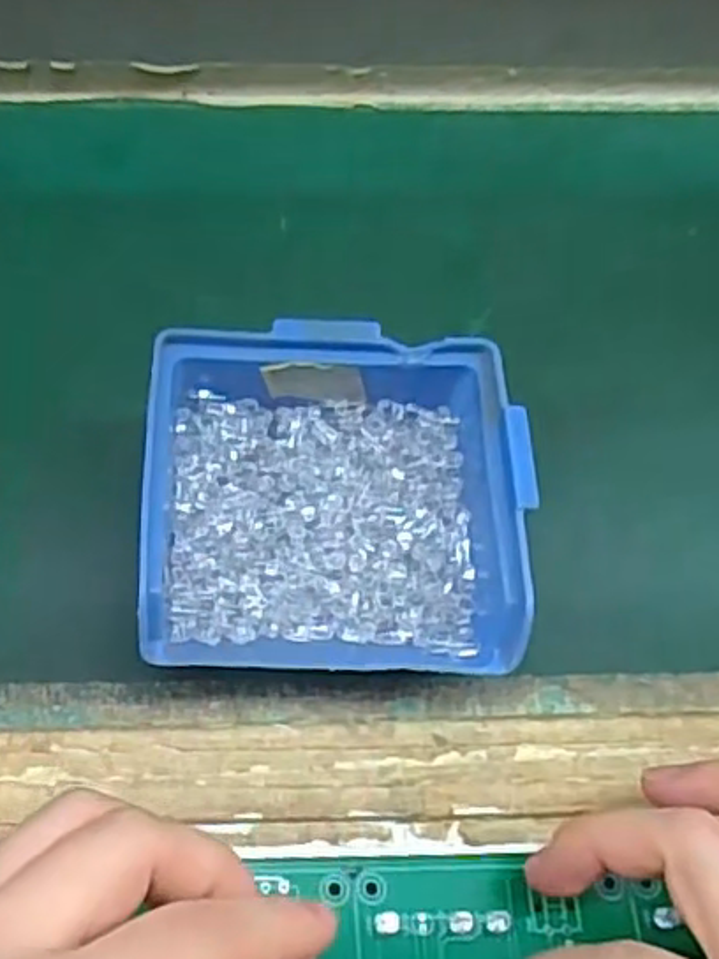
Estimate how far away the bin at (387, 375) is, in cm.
29.2
